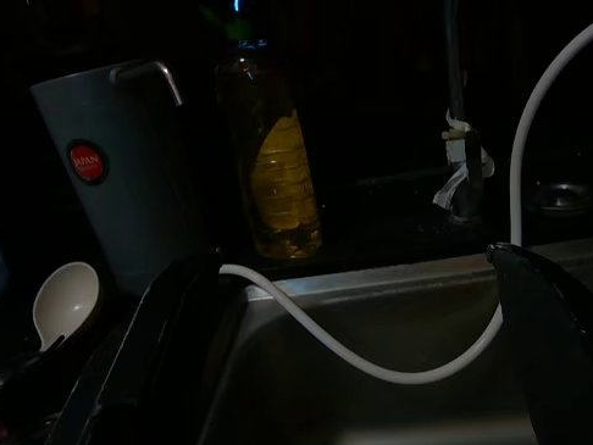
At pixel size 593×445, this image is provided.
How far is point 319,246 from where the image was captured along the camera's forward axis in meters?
0.576

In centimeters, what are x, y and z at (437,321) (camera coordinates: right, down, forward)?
(14.9, 10.4, 52.2)

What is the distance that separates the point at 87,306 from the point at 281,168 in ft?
0.771

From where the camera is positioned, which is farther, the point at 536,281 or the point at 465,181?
the point at 465,181

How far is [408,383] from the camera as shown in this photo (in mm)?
499

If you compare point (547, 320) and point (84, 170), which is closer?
point (547, 320)

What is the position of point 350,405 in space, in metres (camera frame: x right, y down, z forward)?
(0.059, 0.198, 0.549)

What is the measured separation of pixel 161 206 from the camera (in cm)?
50.9

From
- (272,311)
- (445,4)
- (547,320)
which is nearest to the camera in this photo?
(547,320)

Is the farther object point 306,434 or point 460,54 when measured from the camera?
point 306,434

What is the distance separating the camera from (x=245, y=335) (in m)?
0.498

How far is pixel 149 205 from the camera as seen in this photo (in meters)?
0.503

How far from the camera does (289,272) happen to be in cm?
56.3

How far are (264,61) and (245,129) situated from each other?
0.075m

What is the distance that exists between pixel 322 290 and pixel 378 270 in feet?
0.212

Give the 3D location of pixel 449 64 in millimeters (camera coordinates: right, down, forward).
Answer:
(153, -158, 475)

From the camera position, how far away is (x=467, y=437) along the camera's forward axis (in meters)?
0.540

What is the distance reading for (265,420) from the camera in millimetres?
488

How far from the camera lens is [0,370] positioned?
0.433 meters

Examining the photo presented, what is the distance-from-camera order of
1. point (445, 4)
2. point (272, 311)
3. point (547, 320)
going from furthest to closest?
point (272, 311)
point (445, 4)
point (547, 320)

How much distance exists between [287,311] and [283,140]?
180mm

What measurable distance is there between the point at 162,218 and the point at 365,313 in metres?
0.234

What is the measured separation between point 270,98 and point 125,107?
141 millimetres
